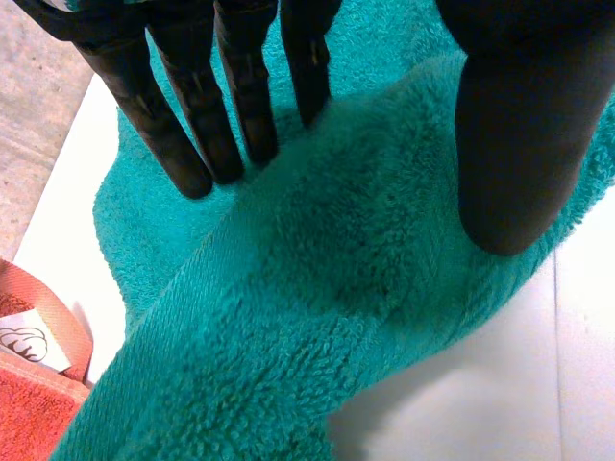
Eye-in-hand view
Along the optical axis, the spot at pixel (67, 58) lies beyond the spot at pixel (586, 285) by 42.9 cm.
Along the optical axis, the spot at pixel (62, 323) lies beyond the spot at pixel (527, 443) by 16.4 cm.
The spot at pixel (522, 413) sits 9.9 cm from the camera.
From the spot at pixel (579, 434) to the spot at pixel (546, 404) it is 0.9 cm.
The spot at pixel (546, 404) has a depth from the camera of 9.7 cm.
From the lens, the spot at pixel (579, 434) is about 9.2 cm away.
